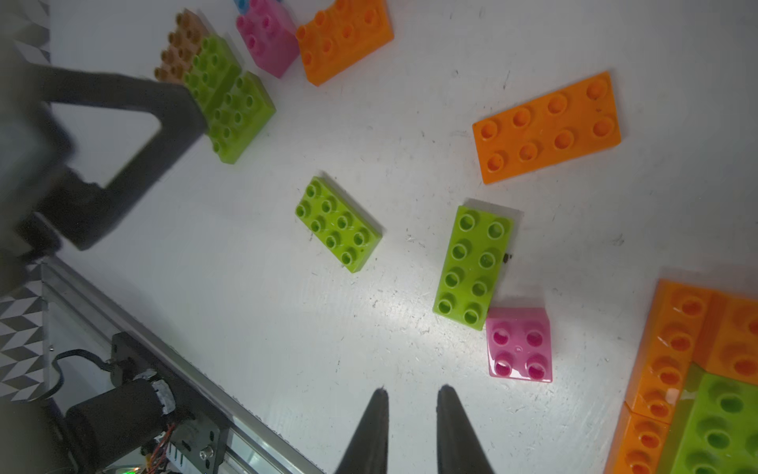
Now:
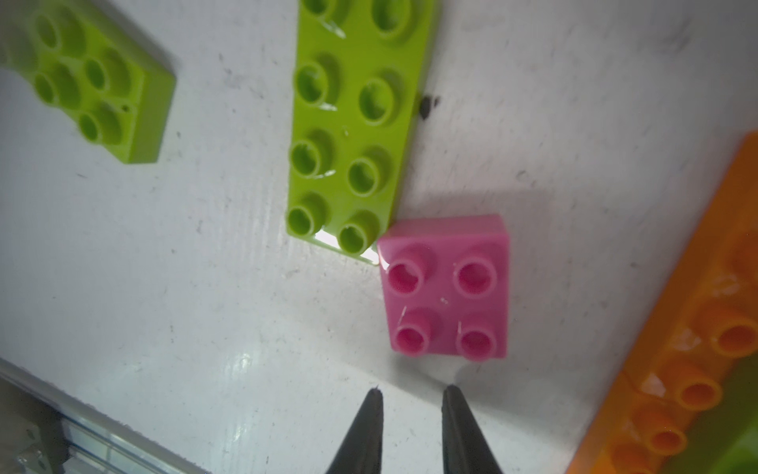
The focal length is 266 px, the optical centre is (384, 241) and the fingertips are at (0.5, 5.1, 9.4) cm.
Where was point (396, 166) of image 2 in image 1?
[493, 284]
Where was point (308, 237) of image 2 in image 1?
[446, 314]
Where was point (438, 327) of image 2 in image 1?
[515, 363]
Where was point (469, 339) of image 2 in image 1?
[532, 369]
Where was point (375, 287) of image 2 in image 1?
[475, 343]
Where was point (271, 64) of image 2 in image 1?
[431, 234]
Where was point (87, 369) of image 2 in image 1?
[268, 389]
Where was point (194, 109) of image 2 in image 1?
[385, 248]
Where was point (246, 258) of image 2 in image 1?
[398, 322]
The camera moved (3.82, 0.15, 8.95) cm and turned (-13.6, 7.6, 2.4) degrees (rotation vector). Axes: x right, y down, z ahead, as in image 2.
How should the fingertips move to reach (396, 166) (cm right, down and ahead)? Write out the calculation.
In image 1: (493, 284)
Lens distortion: small
With the camera's turn undone = (493, 284) rotated by (13.6, -7.6, -2.4) degrees = (453, 216)
Shift in x = 453 - 396 = 57 px
Pixels from centre = 453 - 384 = 69 px
Depth = (focal length × move right - pixels from centre × move ahead) / shift = (266 × 3.82 - 69 × 8.95) / 57 = (1016.12 - 617.55) / 57 = 398.57 / 57 = 7.0 cm
Right of the camera = (x - centre x) × depth / focal length = (396 - 384) × 7.0 / 266 = 0.3 cm
Down from the camera = (y - centre y) × depth / focal length = (166 - 241) × 7.0 / 266 = -2.0 cm
From the fingertips = (right, down, depth) - fingertips = (0.3, -2.0, 7.0) - (0.5, 5.1, 9.4) = (-0.2, -7.1, -2.4) cm
Is that point where the fingertips would close? no
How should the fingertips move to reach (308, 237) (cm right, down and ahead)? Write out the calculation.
In image 1: (446, 314)
Lens distortion: small
With the camera's turn undone = (446, 314) rotated by (13.6, -7.6, -2.4) degrees = (410, 246)
Shift in x = 410 - 308 = 102 px
Pixels from centre = 410 - 384 = 26 px
Depth = (focal length × move right - pixels from centre × move ahead) / shift = (266 × 3.82 - 26 × 8.95) / 102 = (1016.12 - 232.7) / 102 = 783.42 / 102 = 7.7 cm
Right of the camera = (x - centre x) × depth / focal length = (308 - 384) × 7.7 / 266 = -2.2 cm
Down from the camera = (y - centre y) × depth / focal length = (237 - 241) × 7.7 / 266 = -0.1 cm
From the fingertips = (right, down, depth) - fingertips = (-2.2, -0.1, 7.7) - (0.5, 5.1, 9.4) = (-2.7, -5.2, -1.7) cm
Is that point where the fingertips would close? no
